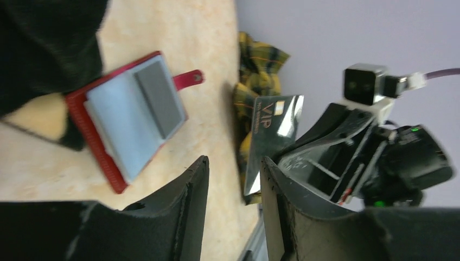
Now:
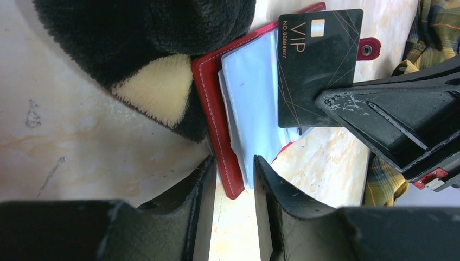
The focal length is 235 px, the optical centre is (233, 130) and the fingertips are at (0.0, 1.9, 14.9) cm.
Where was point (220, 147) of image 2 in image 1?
[100, 154]
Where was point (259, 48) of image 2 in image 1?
[115, 84]
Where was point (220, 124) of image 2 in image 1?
[96, 137]
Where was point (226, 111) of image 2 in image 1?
[98, 128]
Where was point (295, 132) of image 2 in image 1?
[160, 137]
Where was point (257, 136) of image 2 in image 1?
[128, 143]
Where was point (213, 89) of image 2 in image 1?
[86, 114]
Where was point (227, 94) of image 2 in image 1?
[96, 116]
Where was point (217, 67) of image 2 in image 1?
[85, 98]
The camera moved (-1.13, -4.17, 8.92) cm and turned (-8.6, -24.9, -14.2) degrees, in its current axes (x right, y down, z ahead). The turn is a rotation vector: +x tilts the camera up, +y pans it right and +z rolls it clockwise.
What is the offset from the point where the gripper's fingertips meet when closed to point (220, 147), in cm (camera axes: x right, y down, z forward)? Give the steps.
Match in image 1: (100, 154)
Lens distortion: small
Without the rotation = (100, 154) rotated by (8.6, 24.9, 14.2) degrees = (216, 100)
Shift in y = 100 - 147 = -47 px
Pixels from centre = 100 - 130 = -30 px
Depth = (focal length * move down - pixels from centre * move ahead) / shift = (235 * (-4.17) - (-30) * 8.92) / (-47) = (-979.95 - (-267.6)) / (-47) = -712.35 / (-47) = 15.2 cm
Right of the camera = (x - centre x) * depth / focal length = (220 - 233) * 15.2 / 235 = -0.8 cm
Down from the camera = (y - centre y) * depth / focal length = (147 - 130) * 15.2 / 235 = 1.1 cm
Offset = (right, down, depth) - fingertips = (-0.8, 1.1, 15.2) - (0.0, 1.9, 14.9) = (-0.8, -0.8, 0.3) cm
Between the fingers? maybe
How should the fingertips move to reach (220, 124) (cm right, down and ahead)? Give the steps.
Match in image 1: (96, 137)
Lens distortion: small
Without the rotation = (96, 137) rotated by (8.6, 24.9, 14.2) degrees = (215, 85)
Shift in y = 85 - 124 = -39 px
Pixels from centre = 85 - 130 = -45 px
Depth = (focal length * move down - pixels from centre * move ahead) / shift = (235 * (-4.17) - (-45) * 8.92) / (-39) = (-979.95 - (-401.4)) / (-39) = -578.55 / (-39) = 14.8 cm
Right of the camera = (x - centre x) * depth / focal length = (220 - 233) * 14.8 / 235 = -0.8 cm
Down from the camera = (y - centre y) * depth / focal length = (124 - 130) * 14.8 / 235 = -0.4 cm
Offset = (right, down, depth) - fingertips = (-0.8, -0.4, 14.8) - (0.0, 1.9, 14.9) = (-0.8, -2.3, -0.1) cm
Between the fingers? no
